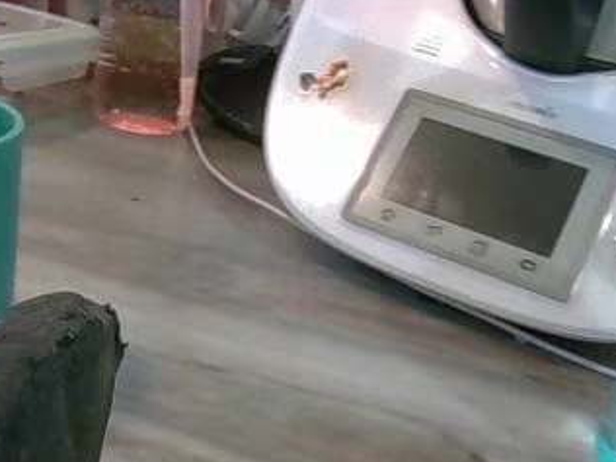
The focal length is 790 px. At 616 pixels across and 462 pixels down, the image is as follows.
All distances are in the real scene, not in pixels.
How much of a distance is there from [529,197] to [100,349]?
1.076ft

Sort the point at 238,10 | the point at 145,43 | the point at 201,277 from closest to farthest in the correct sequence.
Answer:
the point at 201,277, the point at 145,43, the point at 238,10

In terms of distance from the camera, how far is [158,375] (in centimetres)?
30.8

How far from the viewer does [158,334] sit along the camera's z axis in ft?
1.102

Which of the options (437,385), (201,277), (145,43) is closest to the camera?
(437,385)

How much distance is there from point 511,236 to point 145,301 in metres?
0.178

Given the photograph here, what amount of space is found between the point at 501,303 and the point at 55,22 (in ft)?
1.340

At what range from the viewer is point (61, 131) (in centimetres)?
57.0

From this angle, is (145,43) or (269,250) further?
(145,43)

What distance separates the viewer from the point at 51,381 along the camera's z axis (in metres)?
0.077

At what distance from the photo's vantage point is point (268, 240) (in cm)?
45.3

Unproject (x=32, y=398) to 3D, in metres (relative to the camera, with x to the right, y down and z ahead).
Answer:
(-0.025, 0.015, 0.072)

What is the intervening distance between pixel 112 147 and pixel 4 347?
496 mm

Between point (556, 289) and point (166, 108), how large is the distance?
34.0cm

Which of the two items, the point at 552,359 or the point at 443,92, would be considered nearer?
the point at 552,359

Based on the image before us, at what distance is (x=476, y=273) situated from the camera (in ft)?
1.252

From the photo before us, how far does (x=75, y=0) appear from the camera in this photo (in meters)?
0.725

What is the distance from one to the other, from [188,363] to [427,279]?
13.2 cm

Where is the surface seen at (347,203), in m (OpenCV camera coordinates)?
(0.021, -0.014, 0.416)

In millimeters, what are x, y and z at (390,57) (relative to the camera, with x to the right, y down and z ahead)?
(47, -97, 452)

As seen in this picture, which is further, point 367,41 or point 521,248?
point 367,41

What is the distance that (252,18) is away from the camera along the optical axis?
66.2 centimetres

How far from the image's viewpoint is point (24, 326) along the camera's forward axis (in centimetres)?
8.6
